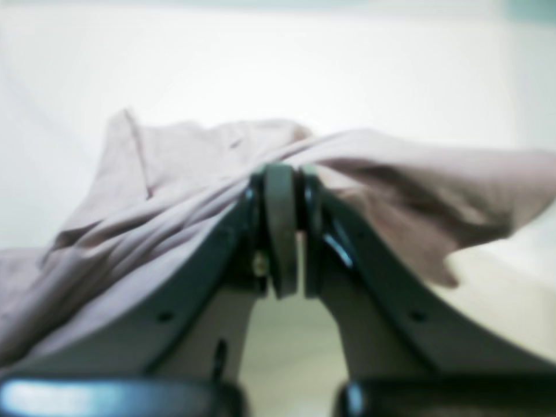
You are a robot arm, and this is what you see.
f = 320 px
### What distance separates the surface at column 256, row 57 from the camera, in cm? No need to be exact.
about 38 centimeters

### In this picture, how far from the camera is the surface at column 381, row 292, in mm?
about 62 millimeters

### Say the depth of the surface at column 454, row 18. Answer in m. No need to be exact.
about 0.36 meters

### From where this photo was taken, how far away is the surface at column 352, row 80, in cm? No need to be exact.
about 34 centimeters

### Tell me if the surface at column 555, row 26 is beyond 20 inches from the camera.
no

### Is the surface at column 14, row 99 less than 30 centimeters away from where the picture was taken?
no

